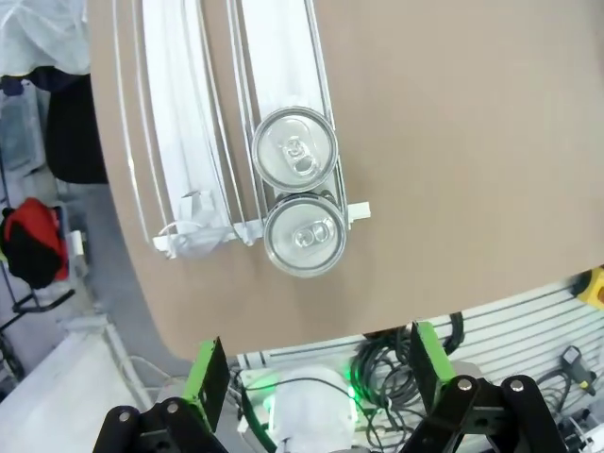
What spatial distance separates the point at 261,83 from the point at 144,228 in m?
0.213

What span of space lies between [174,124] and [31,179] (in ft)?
4.899

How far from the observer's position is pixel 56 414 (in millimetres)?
968

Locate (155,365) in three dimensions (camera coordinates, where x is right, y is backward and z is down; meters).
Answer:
(-0.715, -1.477, 0.649)

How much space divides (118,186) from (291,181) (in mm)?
260

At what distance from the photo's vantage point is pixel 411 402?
0.559 metres

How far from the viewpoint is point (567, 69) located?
0.315 meters

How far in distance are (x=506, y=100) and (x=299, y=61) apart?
0.799ft

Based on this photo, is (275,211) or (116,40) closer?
(275,211)

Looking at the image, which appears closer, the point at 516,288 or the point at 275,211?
the point at 275,211

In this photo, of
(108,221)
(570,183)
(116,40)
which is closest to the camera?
(116,40)

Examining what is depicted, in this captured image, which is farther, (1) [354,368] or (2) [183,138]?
(1) [354,368]

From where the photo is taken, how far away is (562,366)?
583mm

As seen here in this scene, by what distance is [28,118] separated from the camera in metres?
1.053

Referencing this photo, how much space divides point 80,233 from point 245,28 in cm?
127.1

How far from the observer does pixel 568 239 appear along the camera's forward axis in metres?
0.375

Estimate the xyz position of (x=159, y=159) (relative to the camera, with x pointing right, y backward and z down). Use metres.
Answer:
(-0.161, -0.357, -0.081)

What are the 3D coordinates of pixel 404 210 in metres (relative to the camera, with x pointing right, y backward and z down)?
(0.113, -0.371, -0.024)

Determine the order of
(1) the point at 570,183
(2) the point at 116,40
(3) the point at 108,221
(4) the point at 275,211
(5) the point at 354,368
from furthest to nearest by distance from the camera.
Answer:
(3) the point at 108,221 > (5) the point at 354,368 > (1) the point at 570,183 > (2) the point at 116,40 > (4) the point at 275,211

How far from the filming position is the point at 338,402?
0.510 metres

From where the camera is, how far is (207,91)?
333 millimetres

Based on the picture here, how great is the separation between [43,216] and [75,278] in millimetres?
295

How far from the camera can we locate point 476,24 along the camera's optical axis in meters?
0.311
